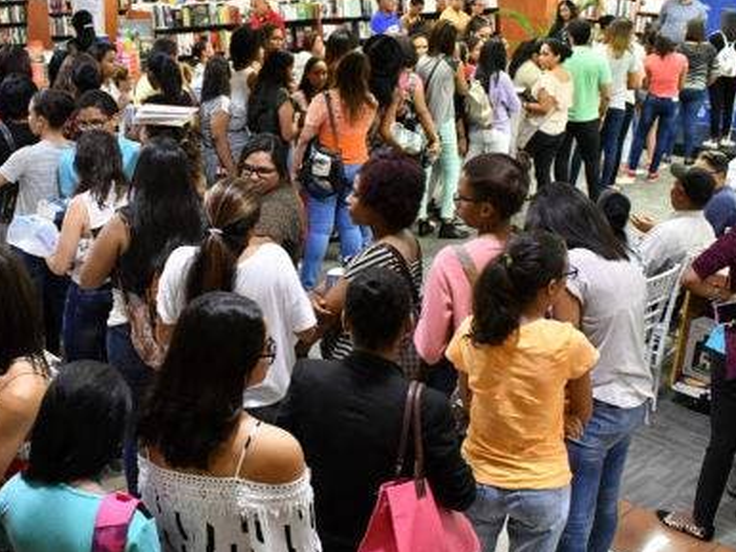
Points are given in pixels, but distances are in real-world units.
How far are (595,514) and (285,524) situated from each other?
5.25ft

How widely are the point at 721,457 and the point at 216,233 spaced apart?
7.07ft

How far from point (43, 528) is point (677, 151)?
376 inches

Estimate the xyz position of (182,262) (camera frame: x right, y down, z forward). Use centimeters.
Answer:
(-56, -4, 290)

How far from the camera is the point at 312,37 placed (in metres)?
9.65

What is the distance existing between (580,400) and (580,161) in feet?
19.1

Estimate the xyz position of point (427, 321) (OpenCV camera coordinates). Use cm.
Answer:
(17, 13, 284)

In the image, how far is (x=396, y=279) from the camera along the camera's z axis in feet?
7.06

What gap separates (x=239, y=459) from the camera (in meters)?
1.89

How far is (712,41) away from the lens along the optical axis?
999cm

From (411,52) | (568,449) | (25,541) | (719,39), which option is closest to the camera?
(25,541)

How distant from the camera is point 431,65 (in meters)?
6.53

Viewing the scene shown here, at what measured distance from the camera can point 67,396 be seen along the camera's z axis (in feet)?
5.80

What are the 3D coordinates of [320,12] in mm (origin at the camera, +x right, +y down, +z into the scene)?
(-585, -3191, 11781)

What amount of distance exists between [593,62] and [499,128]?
0.87 meters

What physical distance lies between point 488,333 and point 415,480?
452mm

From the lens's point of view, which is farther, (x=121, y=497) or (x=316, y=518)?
(x=316, y=518)

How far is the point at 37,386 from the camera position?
7.32 ft

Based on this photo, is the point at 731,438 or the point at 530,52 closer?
the point at 731,438

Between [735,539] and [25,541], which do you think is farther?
[735,539]

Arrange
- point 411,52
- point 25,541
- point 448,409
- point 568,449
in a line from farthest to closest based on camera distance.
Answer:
point 411,52 > point 568,449 > point 448,409 > point 25,541

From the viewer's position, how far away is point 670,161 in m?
10.0

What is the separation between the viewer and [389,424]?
6.97 ft
